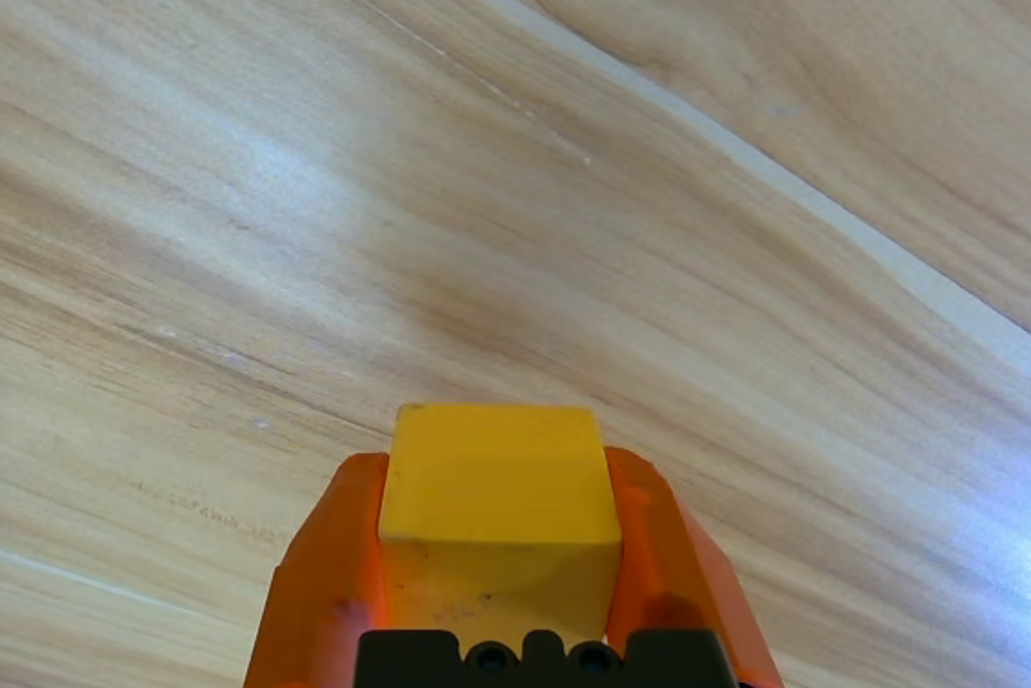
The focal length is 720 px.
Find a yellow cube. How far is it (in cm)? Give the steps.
Position in the image: (500, 525)
Edge pixels: (379, 527), (619, 527)
Size in pixels = 619 - 379 = 240 px
Real size ~ 4.1 cm
Distance = focal length * real size / size in pixels = 720 * 4.1 / 240 = 12.3 cm
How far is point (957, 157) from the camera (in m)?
0.19
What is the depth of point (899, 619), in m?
0.29
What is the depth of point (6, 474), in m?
0.22
